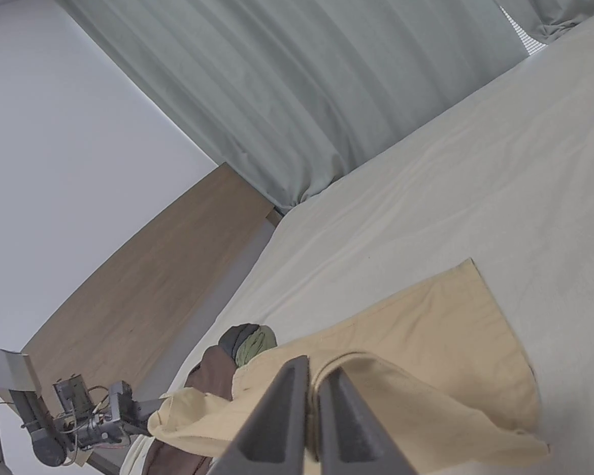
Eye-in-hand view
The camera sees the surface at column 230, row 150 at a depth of 141 cm.
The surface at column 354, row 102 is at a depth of 103 cm.
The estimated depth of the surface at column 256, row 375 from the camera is 45 cm.
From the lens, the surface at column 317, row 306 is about 57 cm away.
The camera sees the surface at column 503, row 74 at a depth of 67 cm.
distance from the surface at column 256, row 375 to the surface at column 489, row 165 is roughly 61 cm
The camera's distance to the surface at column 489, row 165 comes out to 44 cm.
